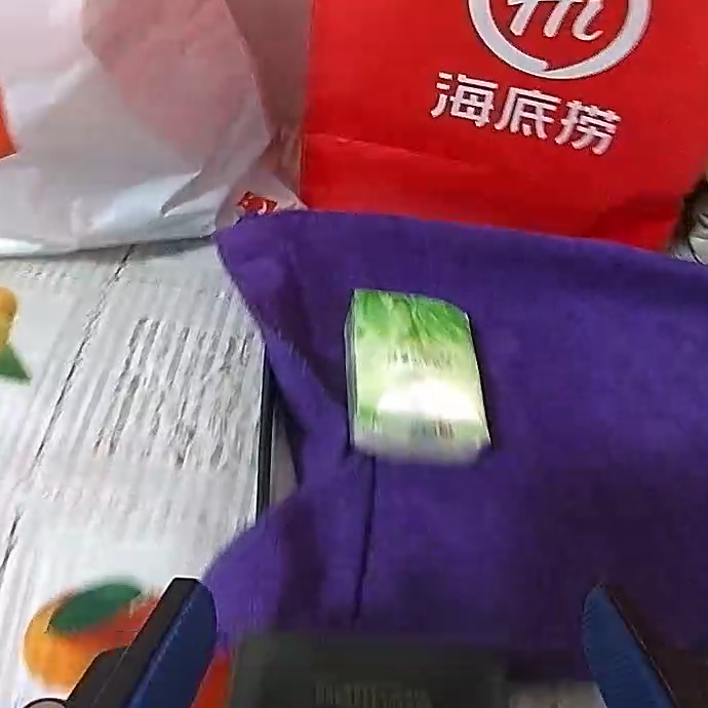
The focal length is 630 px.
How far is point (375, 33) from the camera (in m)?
0.260
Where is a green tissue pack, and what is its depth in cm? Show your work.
Position in the image: (417, 372)
Opposite edges: (347, 379), (480, 374)
Span in the image = sqrt((480 - 347)^2 + (379 - 374)^2) = 133 px
Real span ≈ 5.7 cm
Distance = focal length * real span / span in the image = 630 * 5.7 / 133 = 27.0 cm
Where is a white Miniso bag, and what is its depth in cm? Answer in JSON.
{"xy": [1, 22], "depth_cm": 16.1}
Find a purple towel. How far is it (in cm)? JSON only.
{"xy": [576, 494], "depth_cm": 27.0}
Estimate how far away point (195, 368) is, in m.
0.276
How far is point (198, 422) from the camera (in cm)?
26.1
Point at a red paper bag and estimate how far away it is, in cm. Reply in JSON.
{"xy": [545, 1], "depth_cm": 23.7}
